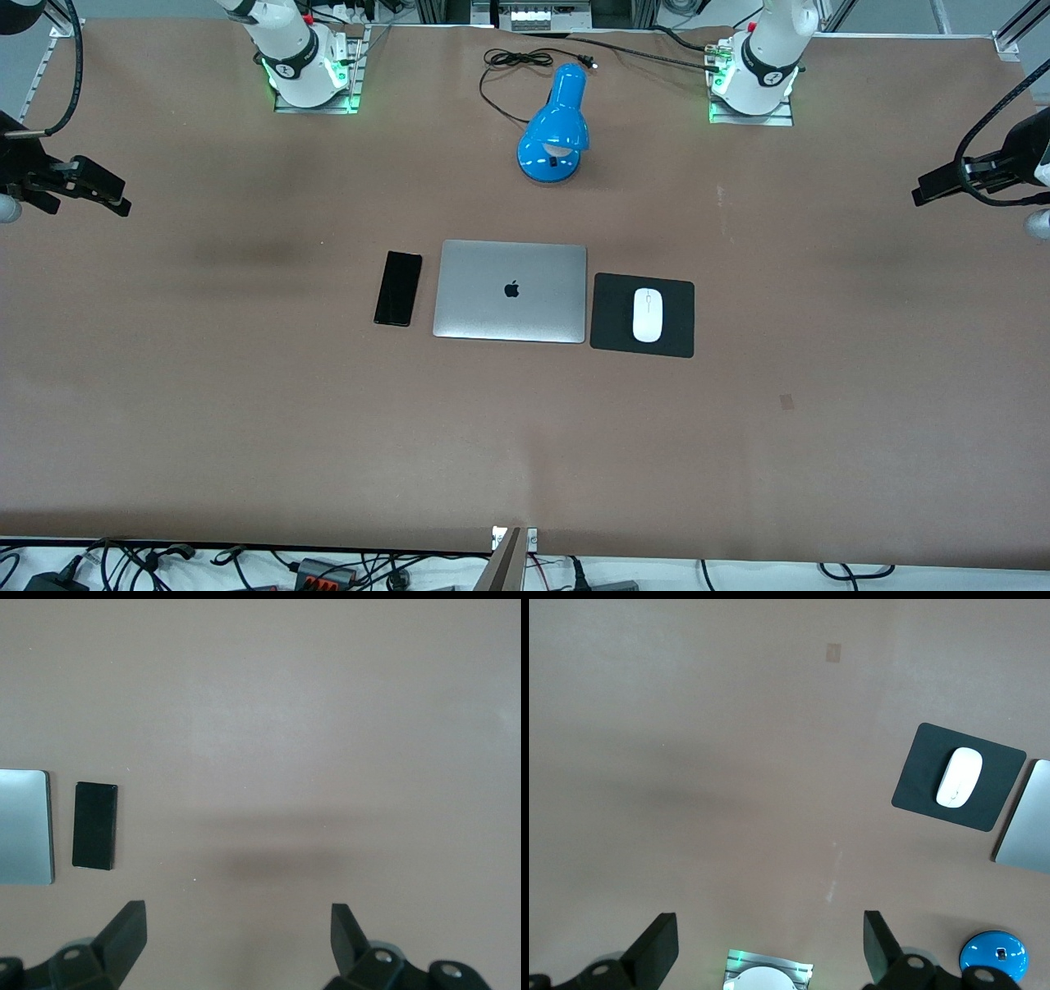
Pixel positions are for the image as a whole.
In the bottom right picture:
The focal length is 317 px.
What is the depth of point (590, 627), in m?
0.532
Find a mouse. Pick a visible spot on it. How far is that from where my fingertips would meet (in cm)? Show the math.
Where the fingertips would meet: at (772, 917), depth ≈ 16.4 cm
Mouse: at (959, 776), depth ≈ 55.2 cm
Ahead = object depth − fingertip depth = 55.2 − 16.4 = 38.8 cm
Right of the fingertips ≈ 30.5 cm
Down from the fingertips ≈ -10.1 cm
Distance = √(ahead² + right² + down²) = √(38.8² + 30.5² + (-10.1)²) = 50.4 cm
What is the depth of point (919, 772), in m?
0.583
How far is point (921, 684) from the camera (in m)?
0.541
